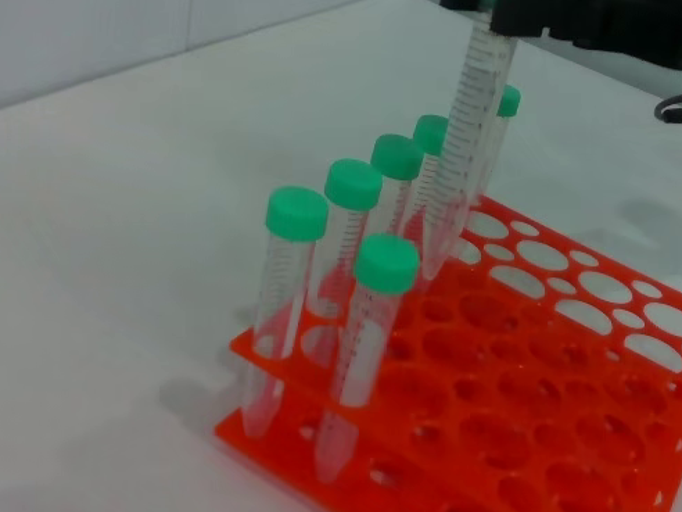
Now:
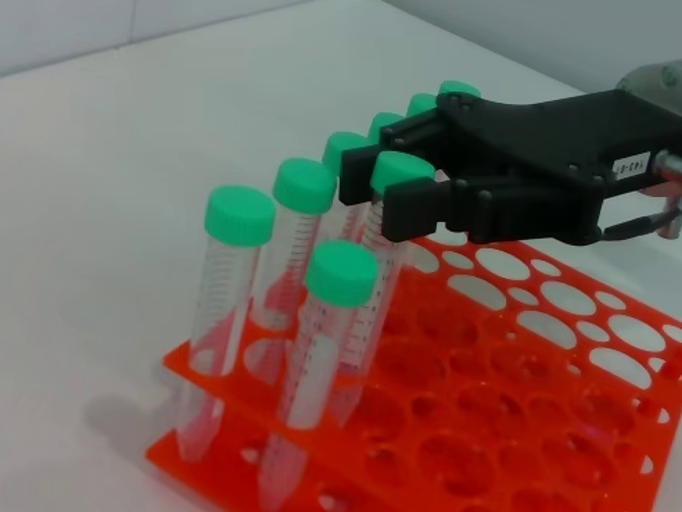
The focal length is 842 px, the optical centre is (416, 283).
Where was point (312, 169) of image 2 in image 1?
[360, 169]
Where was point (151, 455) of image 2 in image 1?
[219, 432]
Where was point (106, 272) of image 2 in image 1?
[171, 266]
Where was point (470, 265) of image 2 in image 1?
[511, 257]
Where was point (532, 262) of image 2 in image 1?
[571, 253]
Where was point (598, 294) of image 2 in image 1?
[634, 283]
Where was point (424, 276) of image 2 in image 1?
[467, 267]
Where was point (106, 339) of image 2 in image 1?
[174, 327]
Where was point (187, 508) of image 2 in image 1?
[251, 479]
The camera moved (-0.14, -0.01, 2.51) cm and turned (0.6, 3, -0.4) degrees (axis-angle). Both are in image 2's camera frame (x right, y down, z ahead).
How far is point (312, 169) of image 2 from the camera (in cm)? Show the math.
In image 1: (360, 169)
Lens distortion: small
Without the rotation = (360, 169) rotated by (-0.6, -3, 0.4) degrees = (316, 177)
Parallax in y = 177 − 169 = 8 px, too small to triangulate
Depth by eye ≈ 28.0 cm
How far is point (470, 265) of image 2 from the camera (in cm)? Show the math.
In image 1: (511, 257)
Lens distortion: small
Without the rotation = (511, 257) rotated by (-0.6, -3, 0.4) degrees = (467, 266)
Parallax in x = 467 − 470 = -3 px, too small to triangulate
Depth by eye ≈ 40.9 cm
